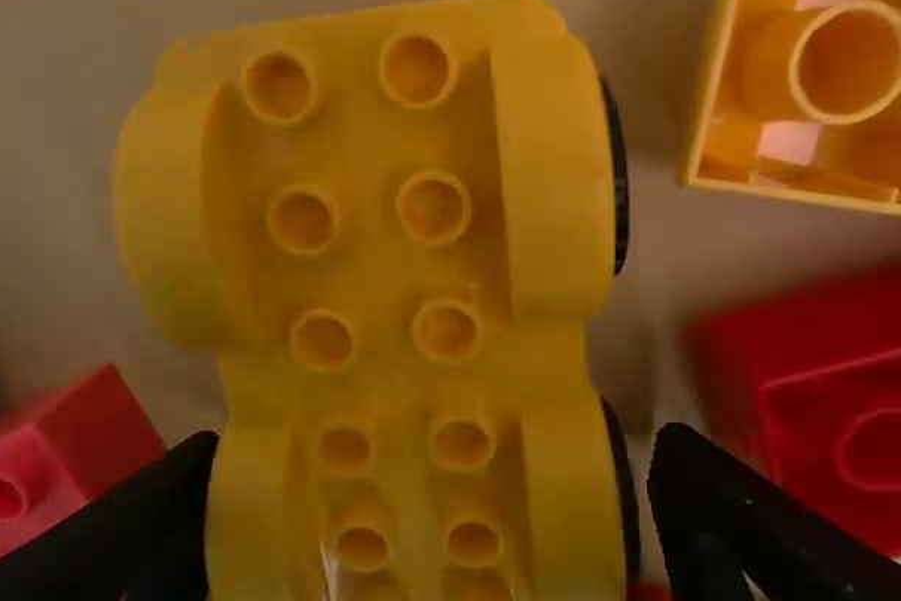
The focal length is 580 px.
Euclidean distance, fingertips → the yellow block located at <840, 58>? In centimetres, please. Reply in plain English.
Something like 7.9cm.
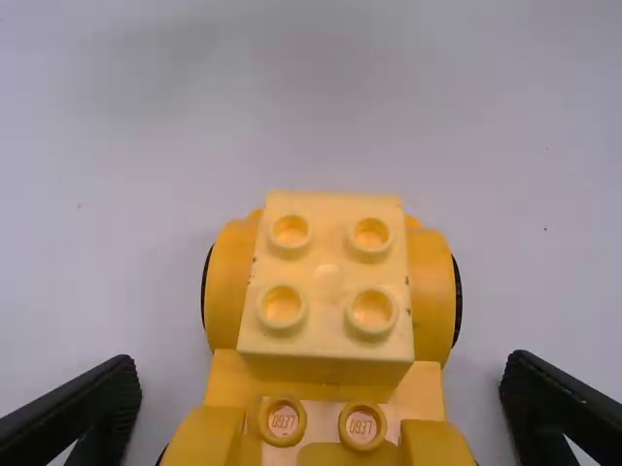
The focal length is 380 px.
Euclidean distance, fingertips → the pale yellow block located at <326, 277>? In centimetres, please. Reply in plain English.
Something like 3.3cm.
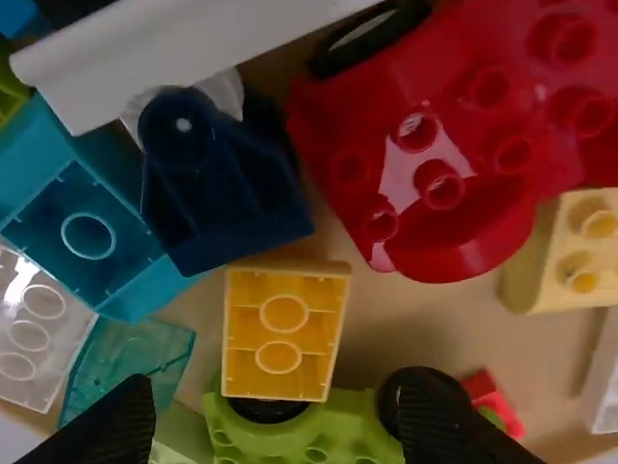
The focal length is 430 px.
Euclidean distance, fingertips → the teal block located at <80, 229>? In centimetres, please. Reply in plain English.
Something like 6.0cm.
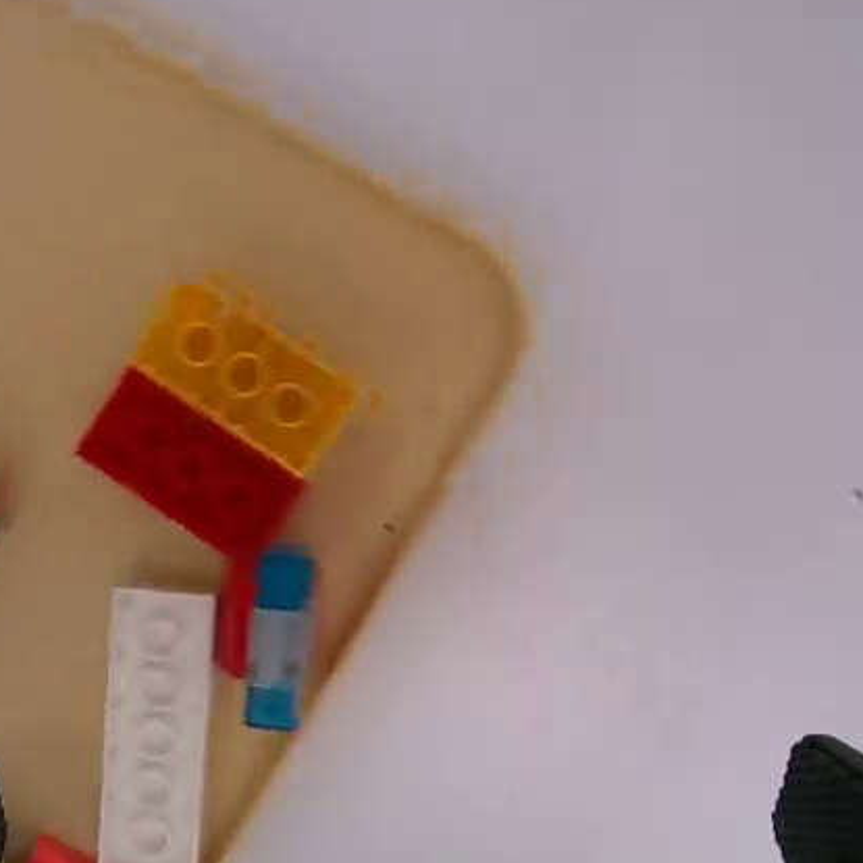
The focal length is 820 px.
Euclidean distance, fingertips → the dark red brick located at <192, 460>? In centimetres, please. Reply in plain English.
Something like 16.7cm.
